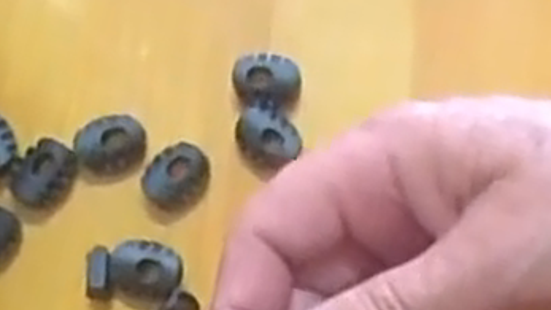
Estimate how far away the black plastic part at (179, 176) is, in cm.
36.8
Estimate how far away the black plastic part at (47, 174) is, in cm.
36.7
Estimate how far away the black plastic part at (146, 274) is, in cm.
36.0
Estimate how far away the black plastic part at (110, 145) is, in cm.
37.2
